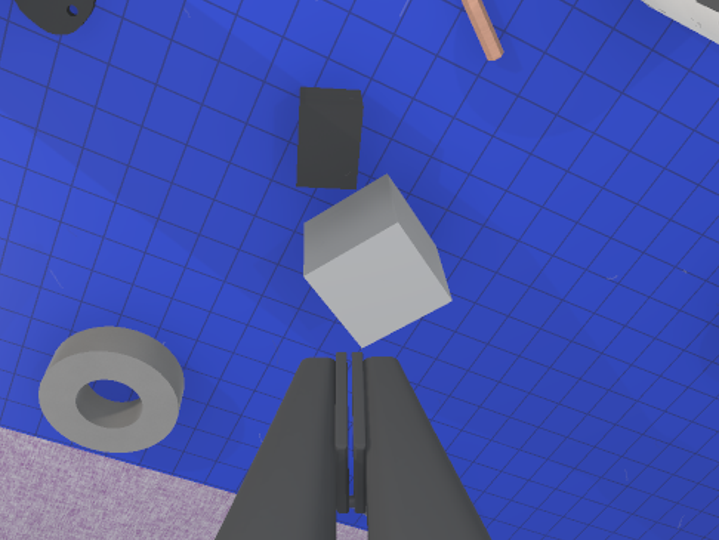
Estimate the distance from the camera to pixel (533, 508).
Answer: The camera is 16.8 inches from pixel (533, 508).
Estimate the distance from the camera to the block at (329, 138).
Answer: The camera is 10.7 inches from the block at (329, 138).
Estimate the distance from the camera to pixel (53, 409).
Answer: The camera is 13.3 inches from pixel (53, 409).
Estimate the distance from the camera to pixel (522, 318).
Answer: The camera is 13.8 inches from pixel (522, 318).
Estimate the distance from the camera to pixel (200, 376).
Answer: The camera is 14.1 inches from pixel (200, 376).
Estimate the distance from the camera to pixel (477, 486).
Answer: The camera is 16.3 inches from pixel (477, 486).
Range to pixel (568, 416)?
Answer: Somewhere near 15.2 inches.
